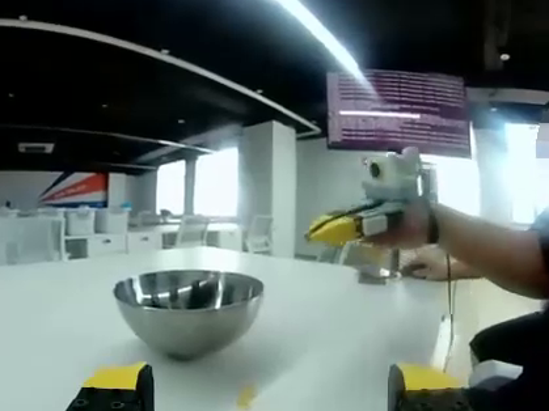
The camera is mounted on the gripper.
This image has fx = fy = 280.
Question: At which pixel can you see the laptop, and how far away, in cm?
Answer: Can't see any laptop.

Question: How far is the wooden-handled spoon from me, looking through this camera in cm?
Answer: Not visible.

Question: How much distance separates the camera from the point at <239, 380> in cm?
Answer: 25.6 cm.

Question: Depth of the point at <114, 257> from the viewer in cm?
Answer: 101.5 cm.

